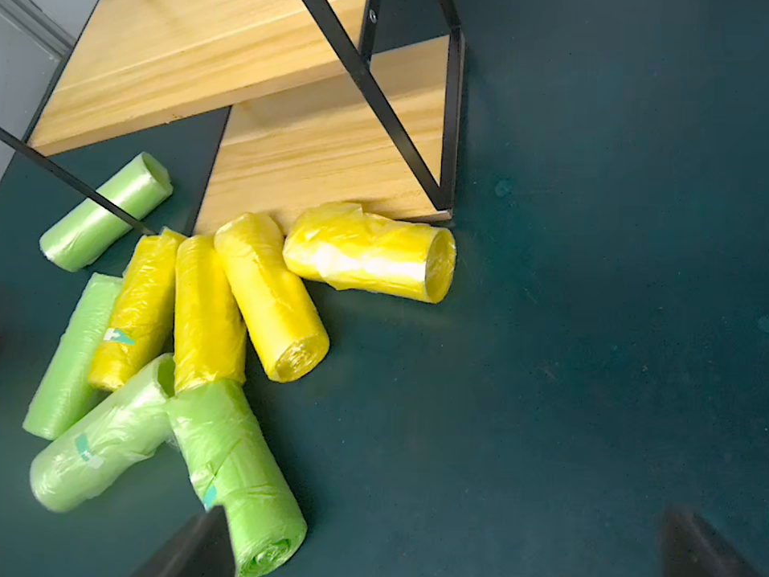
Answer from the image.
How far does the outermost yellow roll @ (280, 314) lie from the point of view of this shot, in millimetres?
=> 417 mm
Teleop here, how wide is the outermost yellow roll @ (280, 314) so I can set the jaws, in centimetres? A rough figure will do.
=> 5 cm
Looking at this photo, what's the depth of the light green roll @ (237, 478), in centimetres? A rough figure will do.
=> 36 cm
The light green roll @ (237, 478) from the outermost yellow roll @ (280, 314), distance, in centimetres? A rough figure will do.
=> 11 cm
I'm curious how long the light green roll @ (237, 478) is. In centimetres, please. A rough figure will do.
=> 13 cm
